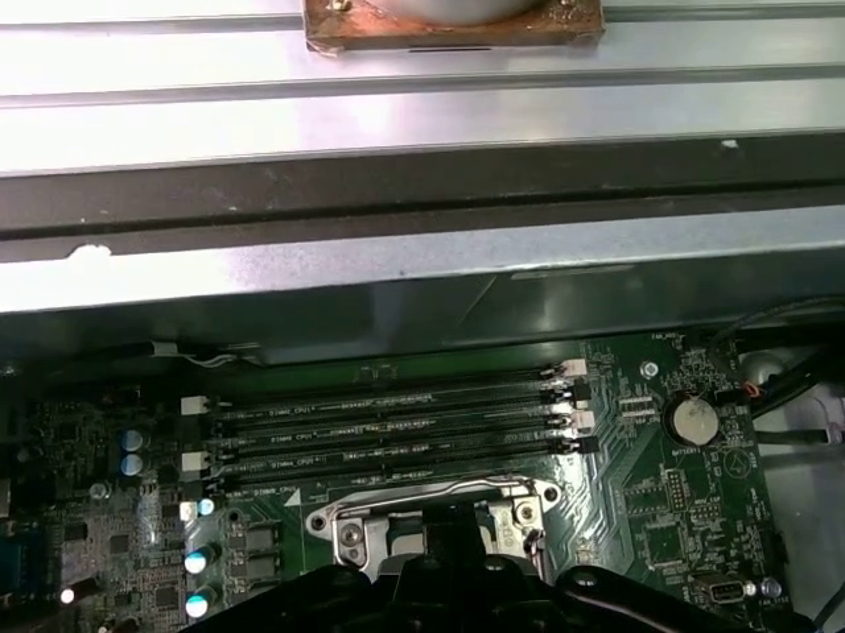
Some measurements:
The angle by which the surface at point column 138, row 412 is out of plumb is 89°.
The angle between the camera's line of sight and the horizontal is 77°.
